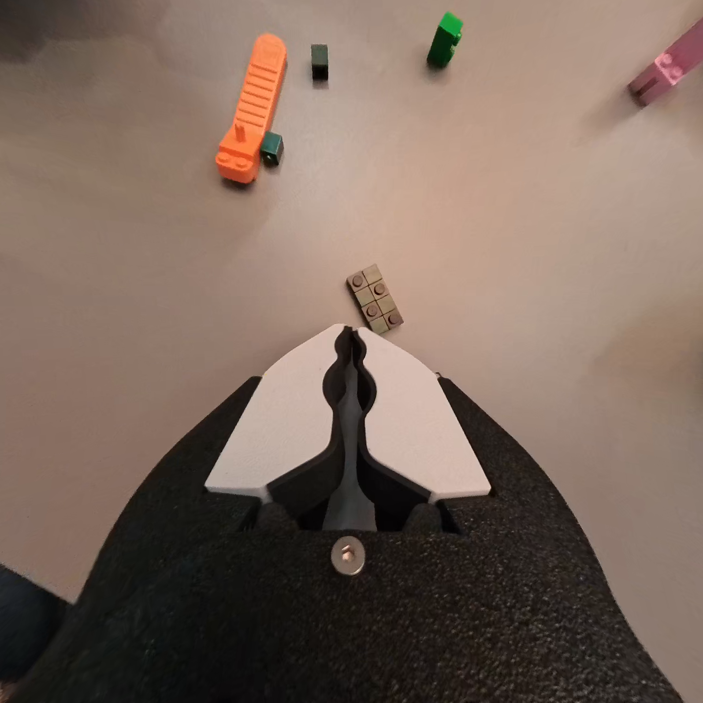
**How far back from the lens is the point at [435, 312]?**
About 15.4 cm

**What's the distance to the point at [340, 524] from the camera position?**
About 14.9 cm

**Does the point at [325, 339] or the point at [209, 353] sit farther from the camera?**
The point at [209, 353]

**Is the point at [26, 614] nearer the camera than the point at [296, 183] is?**
Nope

